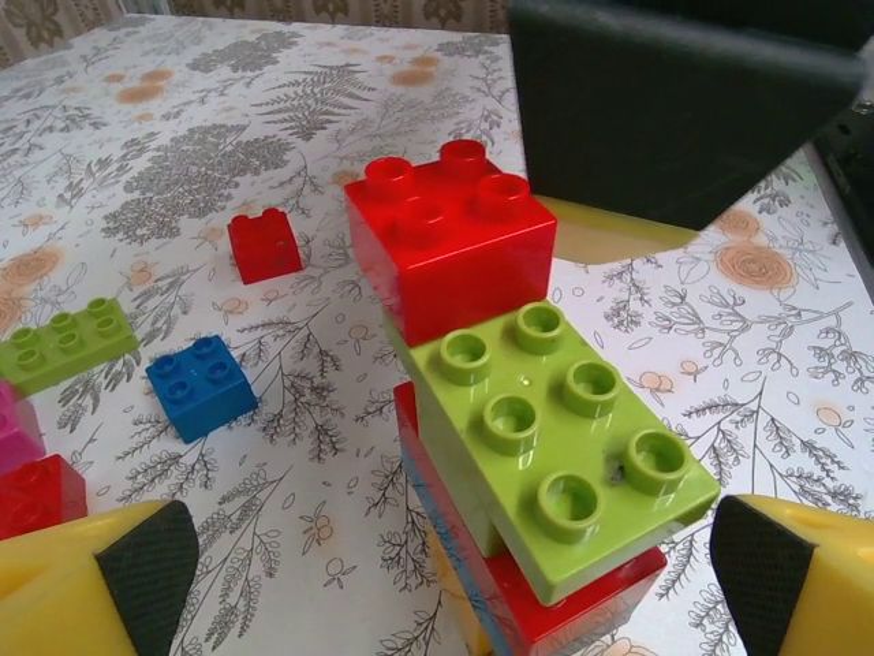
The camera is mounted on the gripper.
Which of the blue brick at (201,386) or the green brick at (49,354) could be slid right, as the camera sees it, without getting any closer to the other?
the blue brick
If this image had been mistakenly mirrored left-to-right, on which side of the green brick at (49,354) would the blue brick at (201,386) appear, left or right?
left
